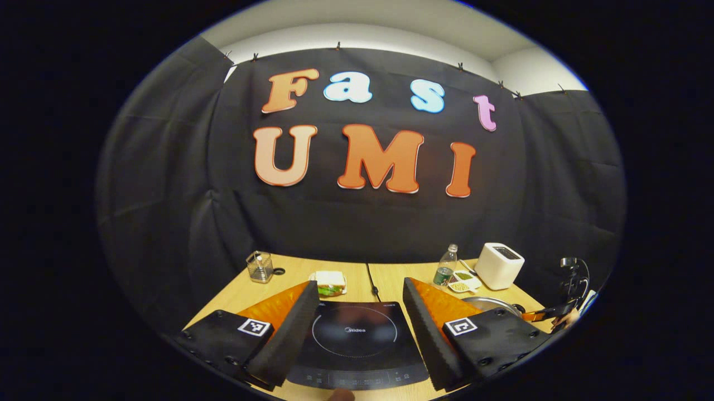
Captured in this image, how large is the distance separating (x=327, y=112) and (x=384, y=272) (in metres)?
0.79

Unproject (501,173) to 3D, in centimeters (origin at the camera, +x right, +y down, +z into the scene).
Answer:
(70.8, -15.9, 64.3)

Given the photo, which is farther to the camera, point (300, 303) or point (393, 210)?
point (393, 210)

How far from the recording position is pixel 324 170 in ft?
2.32

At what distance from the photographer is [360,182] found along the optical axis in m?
0.72

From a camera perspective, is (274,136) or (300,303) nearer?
(300,303)

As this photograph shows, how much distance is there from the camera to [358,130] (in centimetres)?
67.0

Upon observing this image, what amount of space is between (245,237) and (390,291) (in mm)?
761

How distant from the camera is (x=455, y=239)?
2.475 ft

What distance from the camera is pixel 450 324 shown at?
0.06 meters

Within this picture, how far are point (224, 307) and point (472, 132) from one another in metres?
1.20

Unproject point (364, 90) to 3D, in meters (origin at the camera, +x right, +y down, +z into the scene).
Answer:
(0.037, -0.552, 0.633)

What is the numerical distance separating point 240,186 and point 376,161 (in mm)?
648

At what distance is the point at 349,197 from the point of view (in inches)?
28.85

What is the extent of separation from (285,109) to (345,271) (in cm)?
83.2

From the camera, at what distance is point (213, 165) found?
66.9 centimetres

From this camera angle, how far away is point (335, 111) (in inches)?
25.74

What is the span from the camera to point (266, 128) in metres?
0.66

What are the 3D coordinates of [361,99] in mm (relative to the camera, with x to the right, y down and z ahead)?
(22, -495, 645)

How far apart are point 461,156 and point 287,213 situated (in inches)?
32.50
